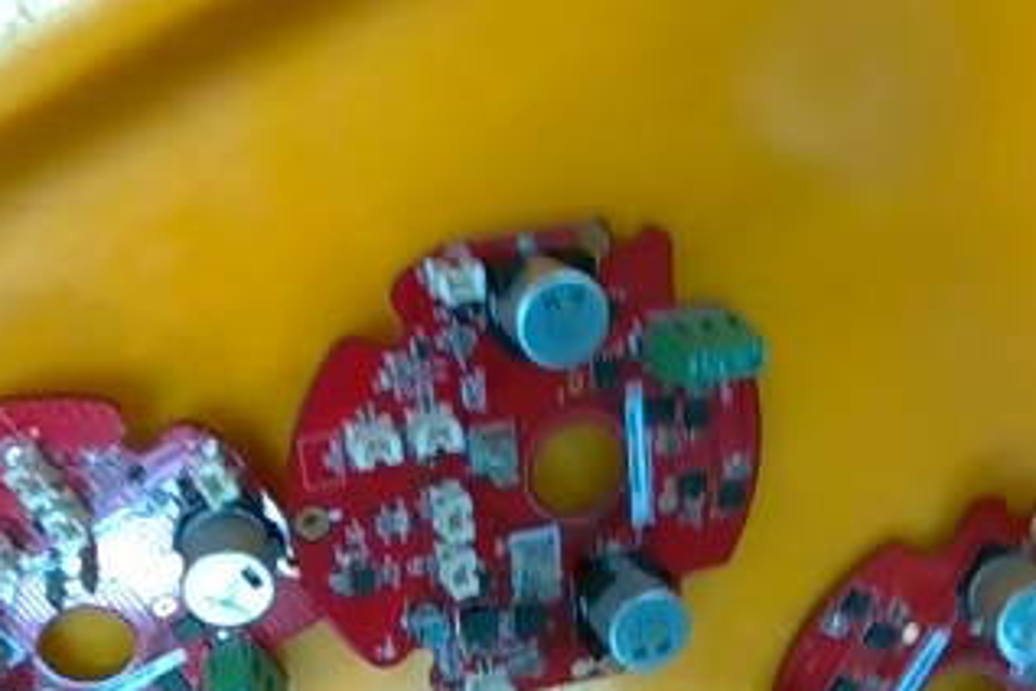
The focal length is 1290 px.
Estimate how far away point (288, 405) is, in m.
0.233
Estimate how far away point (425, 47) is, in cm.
21.3
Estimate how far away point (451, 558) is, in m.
0.228
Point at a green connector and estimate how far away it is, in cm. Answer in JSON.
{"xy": [689, 343], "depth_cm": 22.0}
